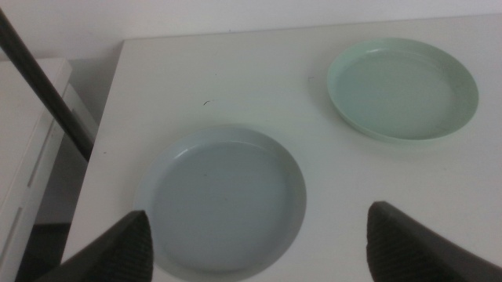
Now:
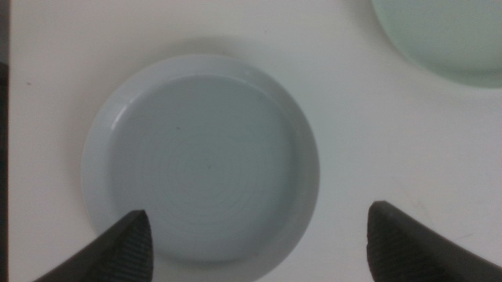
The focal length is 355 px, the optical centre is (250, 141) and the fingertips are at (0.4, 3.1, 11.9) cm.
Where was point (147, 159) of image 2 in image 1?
[181, 196]
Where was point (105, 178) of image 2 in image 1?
[150, 207]
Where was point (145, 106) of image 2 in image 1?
[183, 162]
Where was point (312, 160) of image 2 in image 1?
[300, 190]
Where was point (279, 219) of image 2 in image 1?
[277, 235]
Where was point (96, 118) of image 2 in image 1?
[149, 167]
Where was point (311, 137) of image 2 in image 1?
[299, 174]
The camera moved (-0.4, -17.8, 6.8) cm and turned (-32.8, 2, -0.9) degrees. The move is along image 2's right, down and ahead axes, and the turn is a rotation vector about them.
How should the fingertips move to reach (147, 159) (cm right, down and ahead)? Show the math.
Same point in image 1: (181, 196)
Lens distortion: small
Without the rotation = (181, 196) rotated by (32.8, -2, 0.9) degrees = (162, -19)
Parallax in y = -19 - 159 = -178 px
Pixels from centre = -19 - 141 = -160 px
Depth = (focal length * move down - pixels from centre * move ahead) / parallax = (355 * (-17.8) - (-160) * 6.8) / (-178) = (-6319 - (-1088)) / (-178) = -5231 / (-178) = 29.4 cm
Right of the camera = (x - centre x) * depth / focal length = (147 - 250) * 29.4 / 355 = -8.5 cm
Down from the camera = (y - centre y) * depth / focal length = (159 - 141) * 29.4 / 355 = 1.5 cm
Offset = (right, down, depth) - fingertips = (-8.5, 1.5, 29.4) - (0.4, 3.1, 11.9) = (-8.9, -1.6, 17.5) cm
Between the fingers? no
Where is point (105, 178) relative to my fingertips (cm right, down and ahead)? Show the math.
Same point in image 1: (150, 207)
Lens distortion: small
Without the rotation = (150, 207) rotated by (32.8, -2, 0.9) degrees = (130, -7)
Parallax in y = -7 - 178 = -185 px
Pixels from centre = -7 - 141 = -148 px
Depth = (focal length * move down - pixels from centre * move ahead) / parallax = (355 * (-17.8) - (-148) * 6.8) / (-185) = (-6319 - (-1006.4)) / (-185) = -5312.6 / (-185) = 28.7 cm
Right of the camera = (x - centre x) * depth / focal length = (105 - 250) * 28.7 / 355 = -11.7 cm
Down from the camera = (y - centre y) * depth / focal length = (178 - 141) * 28.7 / 355 = 3.0 cm
Offset = (right, down, depth) - fingertips = (-11.7, 3.0, 28.7) - (0.4, 3.1, 11.9) = (-12.1, -0.1, 16.8) cm
Between the fingers? no
